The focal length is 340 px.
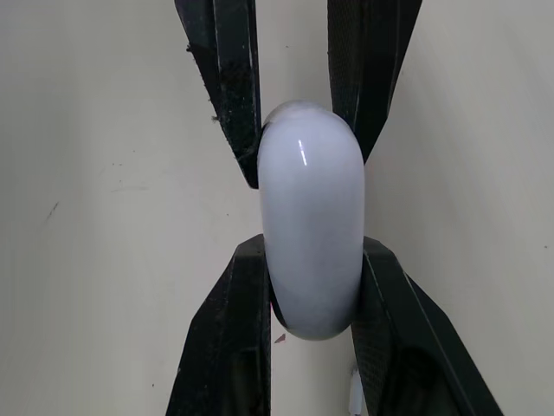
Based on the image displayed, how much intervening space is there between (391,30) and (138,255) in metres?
0.162

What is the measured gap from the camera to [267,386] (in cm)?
6.2

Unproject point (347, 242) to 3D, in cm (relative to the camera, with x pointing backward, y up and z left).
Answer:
(-6.8, -0.7, -1.4)

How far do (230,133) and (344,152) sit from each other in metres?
0.025

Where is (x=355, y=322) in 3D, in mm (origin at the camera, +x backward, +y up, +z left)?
(-77, -26, -18)

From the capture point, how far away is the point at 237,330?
0.200ft

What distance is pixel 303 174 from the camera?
0.209 ft

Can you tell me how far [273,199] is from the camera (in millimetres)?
67

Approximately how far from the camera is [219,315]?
0.209 ft

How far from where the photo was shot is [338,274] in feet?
0.224

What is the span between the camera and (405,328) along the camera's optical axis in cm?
6.0

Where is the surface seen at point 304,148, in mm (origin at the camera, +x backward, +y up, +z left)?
(-65, 11, -5)

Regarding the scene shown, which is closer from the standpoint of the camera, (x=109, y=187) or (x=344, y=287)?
(x=344, y=287)

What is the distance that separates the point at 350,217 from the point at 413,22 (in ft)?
0.146

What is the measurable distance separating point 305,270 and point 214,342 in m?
0.022

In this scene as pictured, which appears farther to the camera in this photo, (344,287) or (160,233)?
(160,233)

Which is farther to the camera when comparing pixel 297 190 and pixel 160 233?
pixel 160 233

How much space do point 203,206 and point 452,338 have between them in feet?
0.486

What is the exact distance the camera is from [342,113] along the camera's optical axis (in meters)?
0.088

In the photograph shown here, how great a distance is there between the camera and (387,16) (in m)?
0.070
